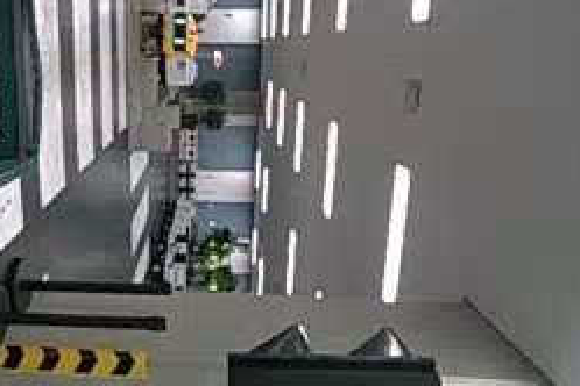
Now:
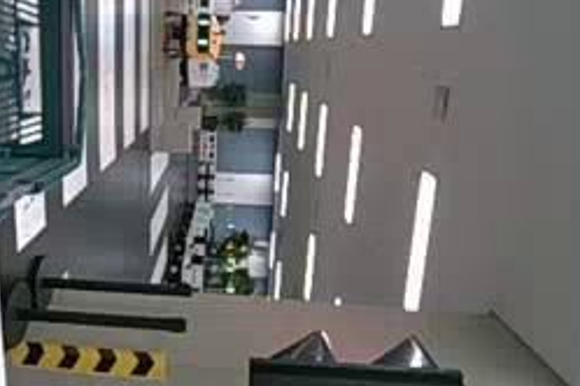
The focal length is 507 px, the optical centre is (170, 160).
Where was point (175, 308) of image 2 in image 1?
[155, 306]
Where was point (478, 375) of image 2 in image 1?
[451, 362]
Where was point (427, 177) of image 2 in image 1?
[401, 170]
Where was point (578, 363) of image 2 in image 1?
[546, 347]
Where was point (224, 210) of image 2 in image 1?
[205, 208]
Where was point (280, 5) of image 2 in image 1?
[257, 3]
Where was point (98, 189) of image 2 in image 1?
[78, 190]
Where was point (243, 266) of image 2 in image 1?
[225, 263]
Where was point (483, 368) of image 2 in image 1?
[456, 355]
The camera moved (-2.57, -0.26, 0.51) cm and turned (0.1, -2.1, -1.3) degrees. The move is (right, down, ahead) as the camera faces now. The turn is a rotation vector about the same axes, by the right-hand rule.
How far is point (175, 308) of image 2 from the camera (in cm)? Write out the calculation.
Match in image 1: (155, 306)
Lens distortion: small
Corrected for the turn = (155, 306) rotated by (-0.1, 2.1, 1.3) degrees = (170, 307)
Disparity in x = 170 − 175 = -5 px, too small to triangulate
Depth ≈ 307.9 cm
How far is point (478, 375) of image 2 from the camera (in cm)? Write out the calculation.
Match in image 1: (451, 362)
Lens distortion: small
Corrected for the turn = (451, 362) rotated by (-0.1, 2.1, 1.3) degrees = (471, 374)
Disparity in x = 471 − 478 = -7 px, too small to triangulate
Depth ≈ 242.7 cm
